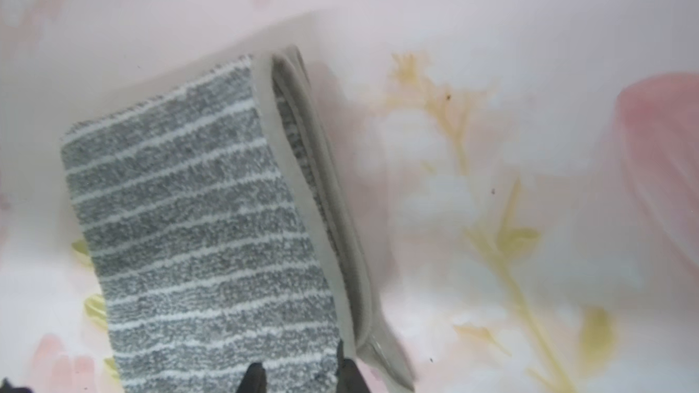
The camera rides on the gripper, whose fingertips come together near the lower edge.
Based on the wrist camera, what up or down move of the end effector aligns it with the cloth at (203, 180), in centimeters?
up by 1.8 centimetres
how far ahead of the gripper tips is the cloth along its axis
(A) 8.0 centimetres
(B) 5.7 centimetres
(A)
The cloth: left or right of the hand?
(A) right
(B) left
(B)
